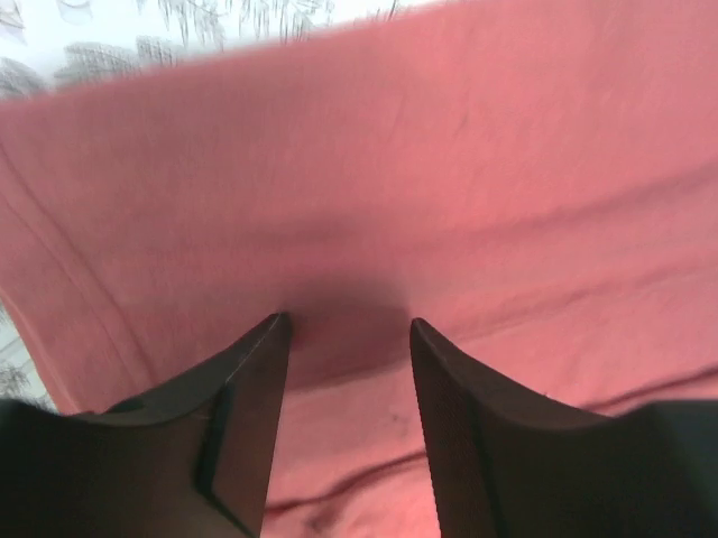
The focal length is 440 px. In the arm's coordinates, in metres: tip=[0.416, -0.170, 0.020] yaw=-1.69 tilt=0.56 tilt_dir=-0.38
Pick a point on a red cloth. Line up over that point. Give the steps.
Red cloth: pixel (491, 170)
Where the gripper would land: (343, 319)
Error right in the image ≈ 0.048 m
Error up in the image ≈ 0.051 m
Image right, in the arm's axes = (cos(yaw), sin(yaw)) = (cos(-1.69), sin(-1.69)) = (-0.119, -0.993)
Image up, in the arm's axes = (-sin(yaw), cos(yaw)) = (0.993, -0.119)
Move = error right · image right + error up · image up = 0.048 · (-0.119, -0.993) + 0.051 · (0.993, -0.119) = (0.045, -0.054) m
New position = tip + move = (0.416, -0.170) + (0.045, -0.054) = (0.461, -0.224) m
Length of the move = √(0.045² + (-0.054)²) = 0.070 m
Lined up to begin with (within 0.02 m)? 0.070 ≥ 0.02, so no
